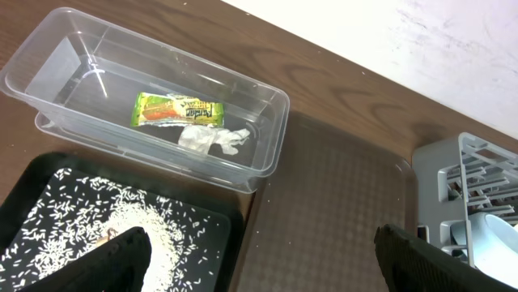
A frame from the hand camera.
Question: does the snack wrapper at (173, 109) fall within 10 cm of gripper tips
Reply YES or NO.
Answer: NO

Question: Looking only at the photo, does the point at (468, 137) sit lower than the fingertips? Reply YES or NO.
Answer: NO

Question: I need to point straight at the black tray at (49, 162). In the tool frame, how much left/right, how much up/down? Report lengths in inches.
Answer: 11.0 in to the left and 3.9 in down

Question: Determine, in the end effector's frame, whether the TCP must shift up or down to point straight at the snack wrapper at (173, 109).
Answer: down

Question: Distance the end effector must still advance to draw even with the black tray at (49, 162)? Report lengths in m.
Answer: 0.228 m

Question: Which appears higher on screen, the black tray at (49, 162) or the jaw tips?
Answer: the black tray at (49, 162)

